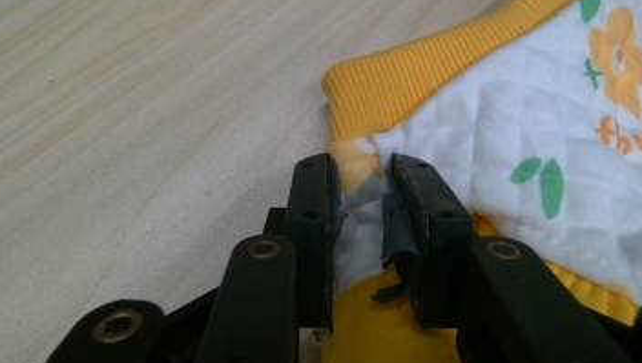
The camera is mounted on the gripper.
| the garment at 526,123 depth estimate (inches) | 3.2 |
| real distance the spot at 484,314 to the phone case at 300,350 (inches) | Not found |
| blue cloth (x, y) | Not in view |
